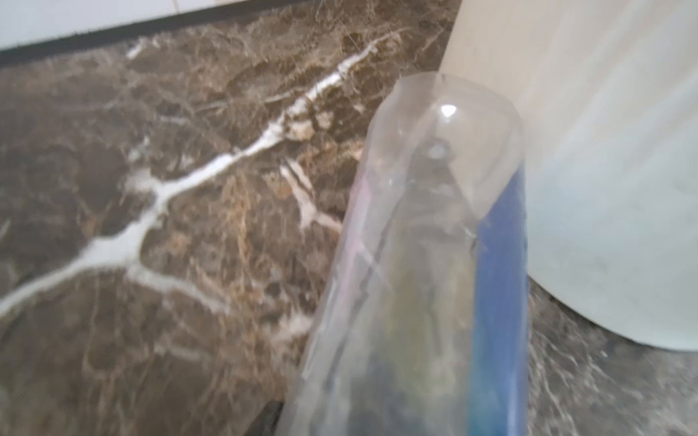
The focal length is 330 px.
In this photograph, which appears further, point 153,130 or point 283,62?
point 283,62

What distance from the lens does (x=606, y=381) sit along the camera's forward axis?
124mm

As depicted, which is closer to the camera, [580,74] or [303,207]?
[580,74]

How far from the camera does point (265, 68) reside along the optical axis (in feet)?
0.578

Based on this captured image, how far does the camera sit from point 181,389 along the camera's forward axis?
0.107 m

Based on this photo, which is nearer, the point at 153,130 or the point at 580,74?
the point at 580,74

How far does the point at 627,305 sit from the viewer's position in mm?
114

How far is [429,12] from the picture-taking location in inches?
8.82

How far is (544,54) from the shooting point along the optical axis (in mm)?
95

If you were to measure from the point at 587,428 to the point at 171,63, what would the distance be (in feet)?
0.759

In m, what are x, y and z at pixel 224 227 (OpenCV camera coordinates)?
(-0.047, 0.004, 0.133)

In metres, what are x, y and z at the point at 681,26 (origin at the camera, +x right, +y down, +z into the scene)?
(0.071, -0.038, 0.065)

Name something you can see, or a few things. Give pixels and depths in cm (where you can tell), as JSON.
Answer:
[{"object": "bin wall", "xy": [681, 142], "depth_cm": 7.2}, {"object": "bottle", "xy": [424, 294]}]

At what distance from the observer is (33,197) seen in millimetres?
129

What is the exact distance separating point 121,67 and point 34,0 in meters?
0.061

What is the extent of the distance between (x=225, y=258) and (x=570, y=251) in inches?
5.03

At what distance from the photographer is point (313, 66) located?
0.182 meters

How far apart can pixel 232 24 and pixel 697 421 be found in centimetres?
27.9
